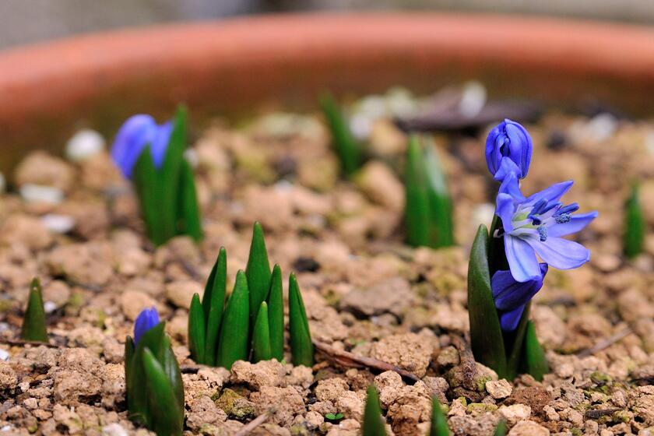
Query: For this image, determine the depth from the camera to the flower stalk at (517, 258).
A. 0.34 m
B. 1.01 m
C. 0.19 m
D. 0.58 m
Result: A
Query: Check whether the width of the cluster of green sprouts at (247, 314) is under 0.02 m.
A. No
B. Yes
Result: A
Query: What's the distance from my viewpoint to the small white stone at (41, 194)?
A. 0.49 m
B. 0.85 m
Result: A
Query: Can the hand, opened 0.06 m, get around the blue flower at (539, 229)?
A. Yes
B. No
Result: A
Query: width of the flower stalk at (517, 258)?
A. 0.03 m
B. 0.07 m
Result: A
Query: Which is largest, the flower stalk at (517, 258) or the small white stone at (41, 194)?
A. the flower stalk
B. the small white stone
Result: A
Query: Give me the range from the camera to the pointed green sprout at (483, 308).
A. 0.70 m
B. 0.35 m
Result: B
